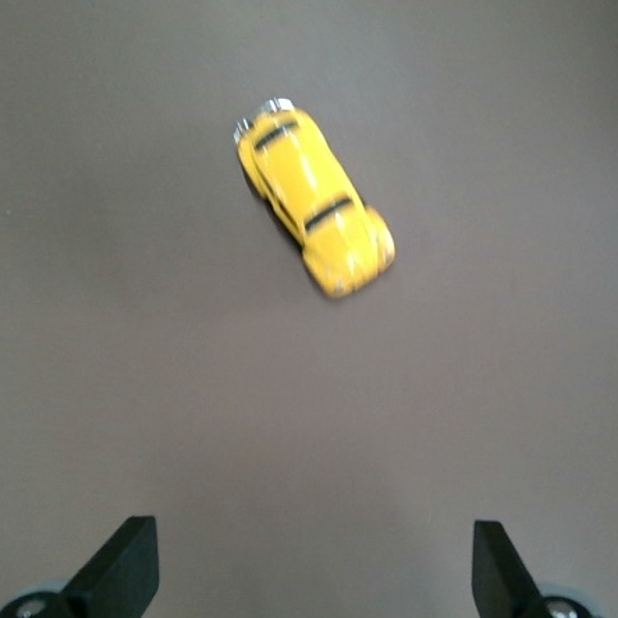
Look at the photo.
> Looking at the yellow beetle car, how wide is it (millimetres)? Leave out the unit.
44
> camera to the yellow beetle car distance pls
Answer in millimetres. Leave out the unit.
282
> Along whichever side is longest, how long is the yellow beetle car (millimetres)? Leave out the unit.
112
